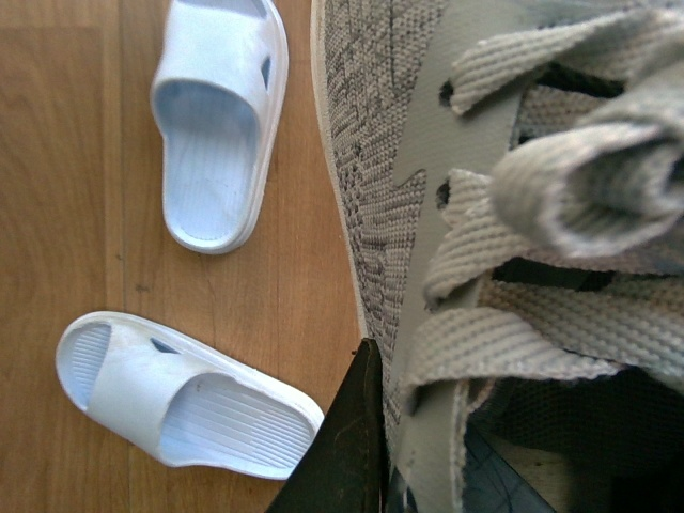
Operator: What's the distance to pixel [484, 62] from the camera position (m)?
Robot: 0.06 metres.
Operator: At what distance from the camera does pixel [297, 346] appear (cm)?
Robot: 36 centimetres.
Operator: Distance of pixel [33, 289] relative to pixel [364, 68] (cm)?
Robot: 38 centimetres.
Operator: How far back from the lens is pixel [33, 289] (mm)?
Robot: 359 millimetres.
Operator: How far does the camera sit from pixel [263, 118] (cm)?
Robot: 31 centimetres.
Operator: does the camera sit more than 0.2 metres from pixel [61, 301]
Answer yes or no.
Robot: Yes.
